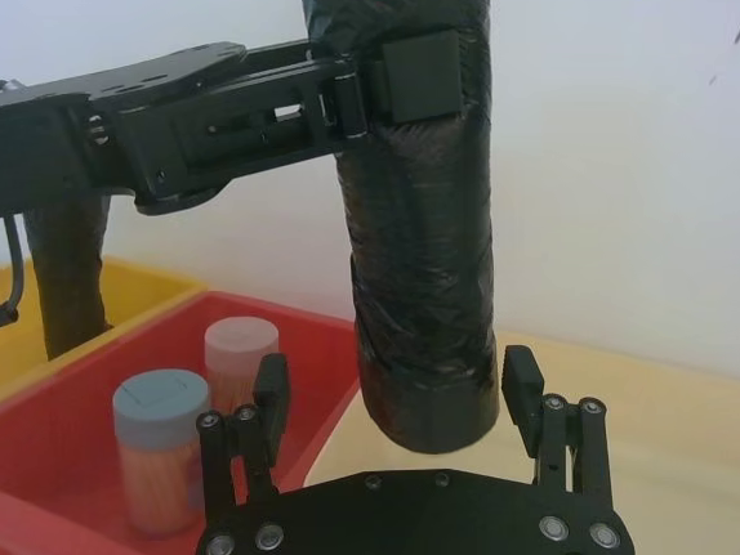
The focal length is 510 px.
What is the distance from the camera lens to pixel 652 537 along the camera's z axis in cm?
31.8

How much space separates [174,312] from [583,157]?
321 mm

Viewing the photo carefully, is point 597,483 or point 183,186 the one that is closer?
point 183,186

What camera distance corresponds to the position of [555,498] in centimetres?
10.6

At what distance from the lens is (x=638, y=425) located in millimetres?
375

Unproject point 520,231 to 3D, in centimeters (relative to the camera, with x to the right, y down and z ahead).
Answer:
(10.8, -3.4, 36.3)

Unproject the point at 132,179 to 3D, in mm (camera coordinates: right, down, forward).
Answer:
(-50, -21, 106)

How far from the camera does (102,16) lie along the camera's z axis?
430 millimetres

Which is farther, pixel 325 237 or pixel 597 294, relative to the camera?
pixel 325 237

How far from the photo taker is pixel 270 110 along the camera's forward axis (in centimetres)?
10.4

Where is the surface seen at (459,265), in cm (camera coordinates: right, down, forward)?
(2.3, -0.3, 13.3)

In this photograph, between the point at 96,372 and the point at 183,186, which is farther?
the point at 96,372

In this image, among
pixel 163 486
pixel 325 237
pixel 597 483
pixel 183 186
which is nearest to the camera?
pixel 183 186

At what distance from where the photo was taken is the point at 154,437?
0.26 metres

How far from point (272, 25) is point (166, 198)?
0.32m

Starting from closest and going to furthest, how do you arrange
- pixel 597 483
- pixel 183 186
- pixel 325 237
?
pixel 183 186, pixel 597 483, pixel 325 237

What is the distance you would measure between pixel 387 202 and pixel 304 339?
302 millimetres

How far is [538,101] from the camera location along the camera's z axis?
32.8cm

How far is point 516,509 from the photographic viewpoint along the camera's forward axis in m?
0.10

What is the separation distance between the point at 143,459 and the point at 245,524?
0.19 metres

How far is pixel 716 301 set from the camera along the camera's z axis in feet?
1.11

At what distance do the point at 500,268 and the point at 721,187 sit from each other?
14.9 centimetres

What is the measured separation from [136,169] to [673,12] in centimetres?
31.9
